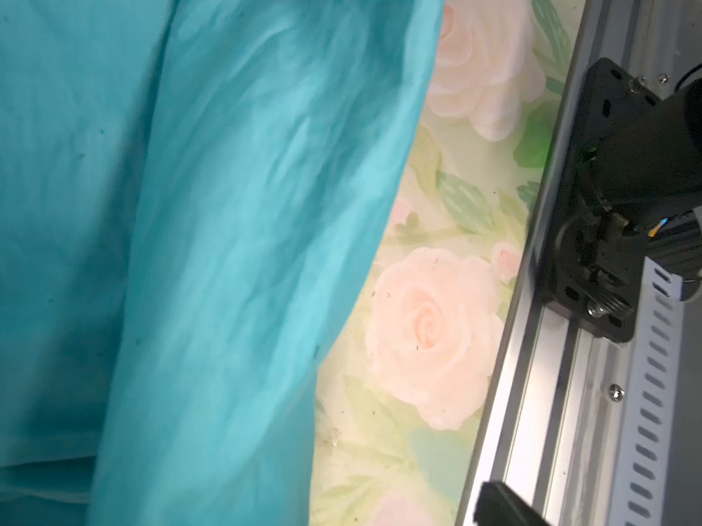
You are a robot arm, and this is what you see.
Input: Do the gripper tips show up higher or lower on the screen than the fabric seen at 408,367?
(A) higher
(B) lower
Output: B
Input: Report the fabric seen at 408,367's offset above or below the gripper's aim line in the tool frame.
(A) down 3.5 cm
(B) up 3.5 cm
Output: A
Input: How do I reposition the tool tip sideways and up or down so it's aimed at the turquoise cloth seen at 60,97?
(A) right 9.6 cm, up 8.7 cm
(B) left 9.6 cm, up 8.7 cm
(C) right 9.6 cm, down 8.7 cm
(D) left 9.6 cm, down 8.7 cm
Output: B
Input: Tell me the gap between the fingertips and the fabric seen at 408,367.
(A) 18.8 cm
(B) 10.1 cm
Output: B
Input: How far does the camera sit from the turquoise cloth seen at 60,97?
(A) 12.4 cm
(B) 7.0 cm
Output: A
